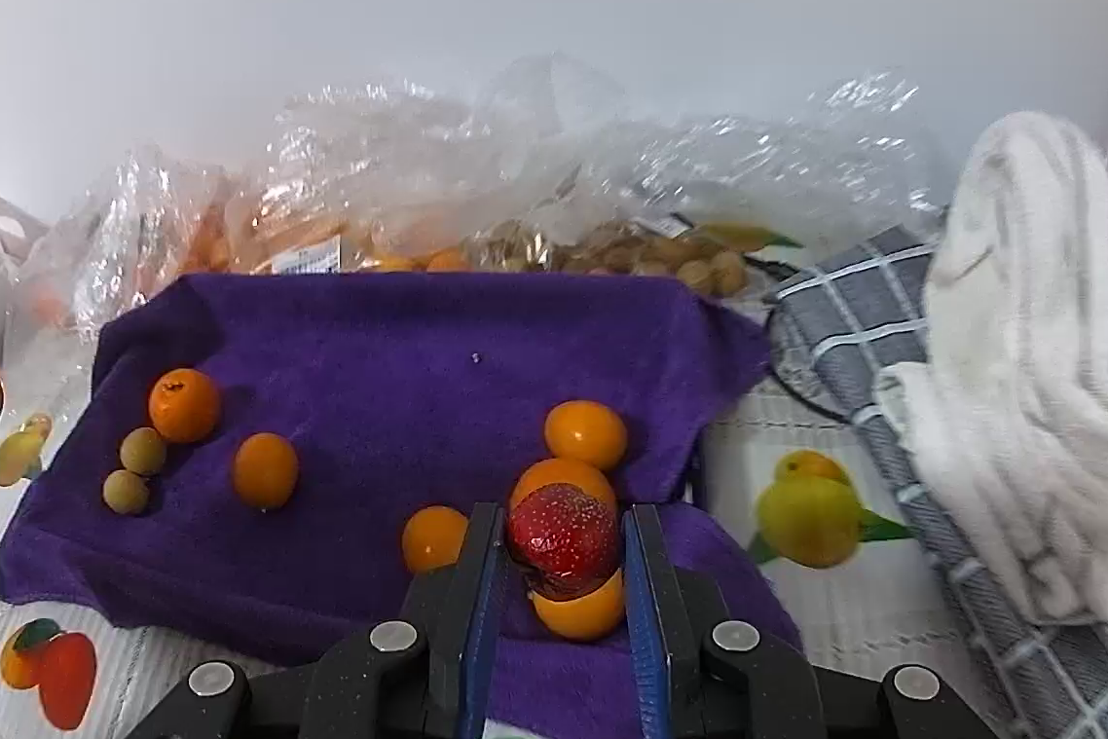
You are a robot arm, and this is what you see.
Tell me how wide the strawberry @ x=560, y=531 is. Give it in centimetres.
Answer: 2.1 centimetres
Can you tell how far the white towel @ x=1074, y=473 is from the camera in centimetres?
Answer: 16.9 centimetres
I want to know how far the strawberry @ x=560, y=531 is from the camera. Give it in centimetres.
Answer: 11.3 centimetres
